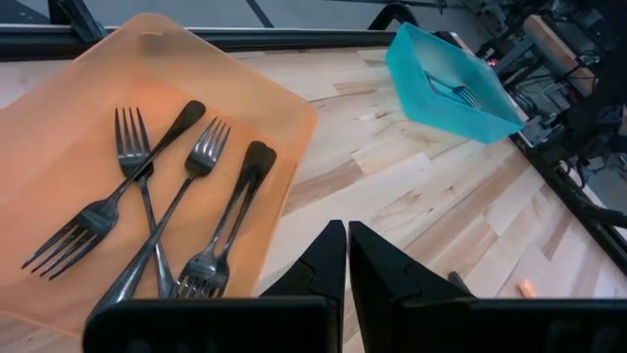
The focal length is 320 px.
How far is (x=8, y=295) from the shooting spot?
0.662 ft

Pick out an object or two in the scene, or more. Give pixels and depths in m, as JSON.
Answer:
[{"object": "orange tray", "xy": [285, 109], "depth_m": 0.335}]

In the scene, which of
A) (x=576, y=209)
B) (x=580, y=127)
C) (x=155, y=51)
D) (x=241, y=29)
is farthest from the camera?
(x=576, y=209)

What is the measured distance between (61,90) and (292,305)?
0.284 metres

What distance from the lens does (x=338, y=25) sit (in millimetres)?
2347

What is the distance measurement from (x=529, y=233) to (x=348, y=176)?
36.6cm

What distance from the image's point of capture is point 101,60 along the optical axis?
0.259 m

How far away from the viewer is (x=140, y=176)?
0.276 metres

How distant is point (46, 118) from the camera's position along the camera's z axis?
0.232 m

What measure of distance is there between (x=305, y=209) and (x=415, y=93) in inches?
11.71

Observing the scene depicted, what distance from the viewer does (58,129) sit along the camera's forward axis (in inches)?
9.84

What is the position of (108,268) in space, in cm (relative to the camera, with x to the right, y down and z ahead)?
(-15.5, 6.6, 23.4)

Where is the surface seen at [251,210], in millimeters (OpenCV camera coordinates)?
(-64, 30, 313)

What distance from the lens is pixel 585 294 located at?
0.526 m

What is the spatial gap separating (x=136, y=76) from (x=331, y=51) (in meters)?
0.316

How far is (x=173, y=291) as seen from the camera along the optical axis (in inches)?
9.59

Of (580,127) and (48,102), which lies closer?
(48,102)

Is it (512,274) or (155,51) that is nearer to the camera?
(155,51)
